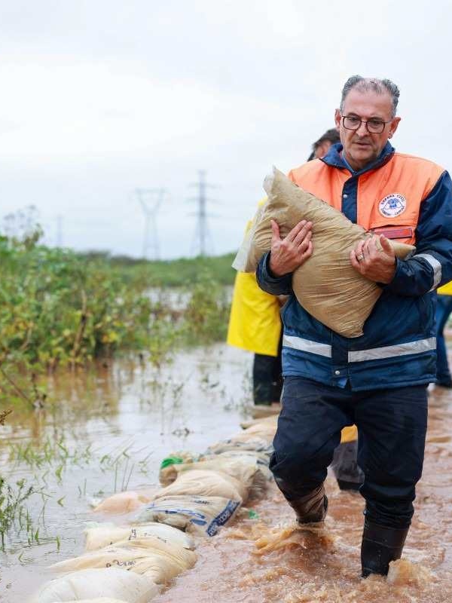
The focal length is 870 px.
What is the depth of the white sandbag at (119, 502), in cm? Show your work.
Edge pixels: (93, 509), (152, 496)
Physical span ≈ 28.8 cm
Span in pixels = sqrt((152 - 93)^2 + (509 - 496)^2) = 60 px
Distance = focal length * physical span / span in pixels = 870 * 28.8 / 60 = 417.6 cm
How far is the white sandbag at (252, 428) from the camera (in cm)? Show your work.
Edge pixels: (233, 436), (273, 437)
Physical span ≈ 25.4 cm
Span in pixels = sqrt((273 - 233)^2 + (437 - 436)^2) = 40 px
Distance = focal length * physical span / span in pixels = 870 * 25.4 / 40 = 552.5 cm
